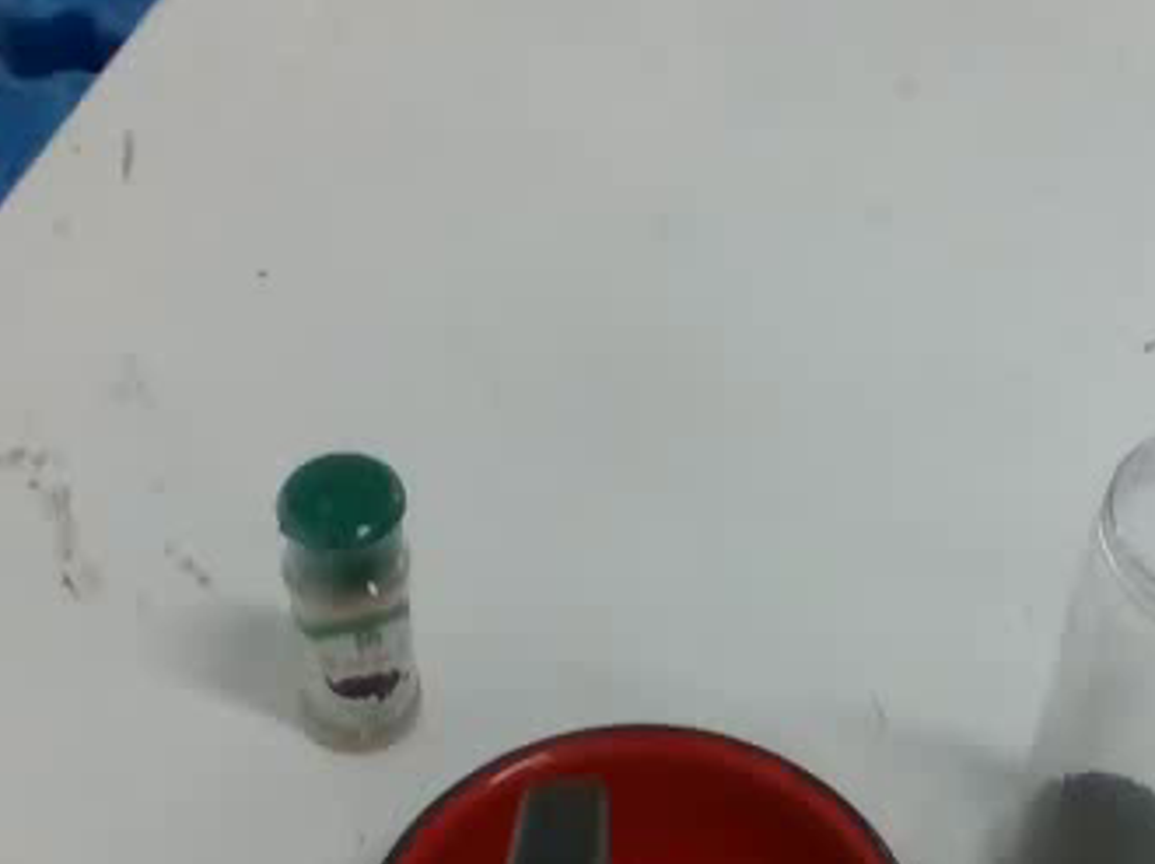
the jar seen at column 341, row 508 width (mm) = 33
the jar seen at column 341, row 508 distance from viewpoint (mm) = 602
